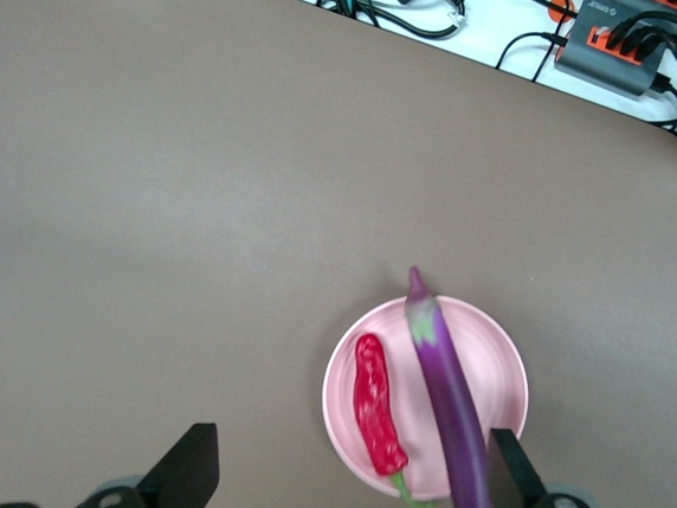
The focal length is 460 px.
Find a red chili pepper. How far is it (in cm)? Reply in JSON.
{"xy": [372, 406], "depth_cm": 43.7}
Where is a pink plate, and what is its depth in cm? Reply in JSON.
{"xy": [490, 359], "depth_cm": 45.9}
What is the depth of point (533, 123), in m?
0.47
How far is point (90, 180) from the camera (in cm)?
46.1
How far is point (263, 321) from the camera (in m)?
0.47
